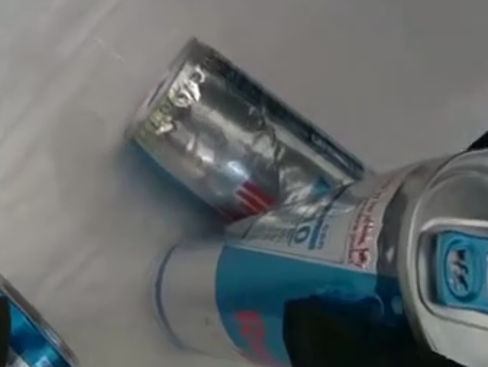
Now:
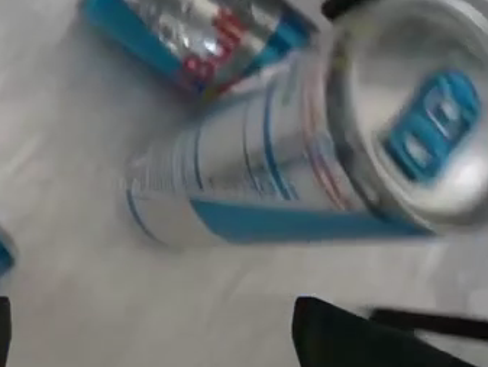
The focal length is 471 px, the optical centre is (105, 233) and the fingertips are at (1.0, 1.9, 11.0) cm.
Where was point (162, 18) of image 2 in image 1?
[204, 149]
